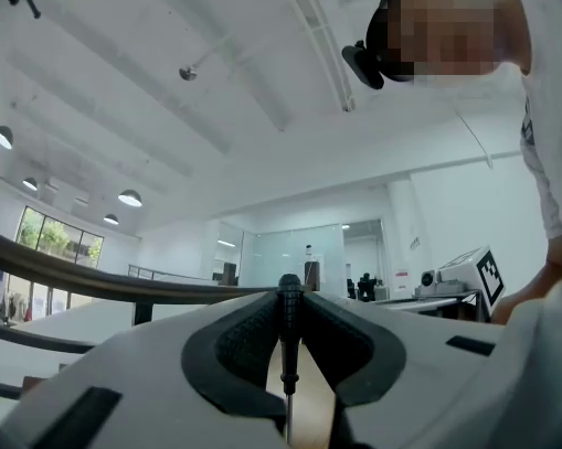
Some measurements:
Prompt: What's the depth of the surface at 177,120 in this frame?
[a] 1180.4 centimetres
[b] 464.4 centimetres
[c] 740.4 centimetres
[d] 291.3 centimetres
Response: [d] 291.3 centimetres

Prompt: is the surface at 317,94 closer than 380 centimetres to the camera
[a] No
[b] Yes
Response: [b] Yes

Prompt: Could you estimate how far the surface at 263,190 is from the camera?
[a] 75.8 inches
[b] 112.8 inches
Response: [b] 112.8 inches

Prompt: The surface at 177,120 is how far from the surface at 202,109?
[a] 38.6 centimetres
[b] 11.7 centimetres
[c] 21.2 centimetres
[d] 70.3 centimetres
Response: [d] 70.3 centimetres

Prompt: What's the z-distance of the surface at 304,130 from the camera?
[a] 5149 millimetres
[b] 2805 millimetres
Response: [b] 2805 millimetres

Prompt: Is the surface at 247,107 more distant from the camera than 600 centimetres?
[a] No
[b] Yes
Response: [a] No

